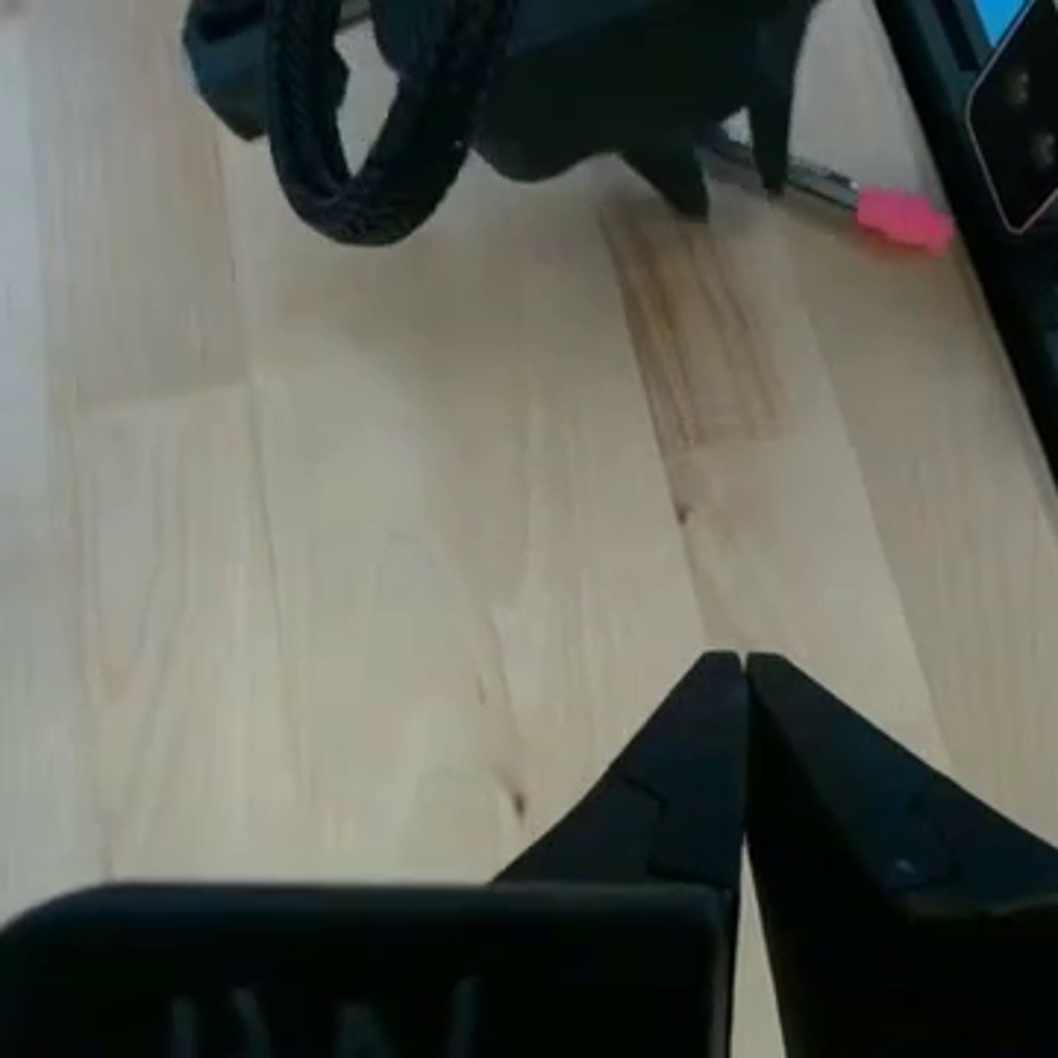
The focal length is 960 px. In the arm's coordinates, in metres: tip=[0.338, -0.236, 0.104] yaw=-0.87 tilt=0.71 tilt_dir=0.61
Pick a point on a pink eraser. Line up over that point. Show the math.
Pink eraser: at (897, 216)
Going straight down, the gripper lands at: (665, 795)
Gap right in the picture ≈ 0.062 m
Gap up in the picture ≈ 0.150 m
Picture right, in the arm's axes = (cos(yaw), sin(yaw)) = (cos(-0.87), sin(-0.87)) = (0.645, -0.764)
Picture up, in the arm's axes = (-sin(yaw), cos(yaw)) = (0.764, 0.645)
Move = gap right * picture right + gap up * picture up = 0.062 * (0.645, -0.764) + 0.150 * (0.764, 0.645) = (0.155, 0.049) m
New position = tip + move = (0.338, -0.236) + (0.155, 0.049) = (0.493, -0.187) m
Length of the move = sqrt(0.155^2 + 0.049^2) = 0.163 m
Lined up to begin with (within 0.02 m)? 0.163 >= 0.02, so no
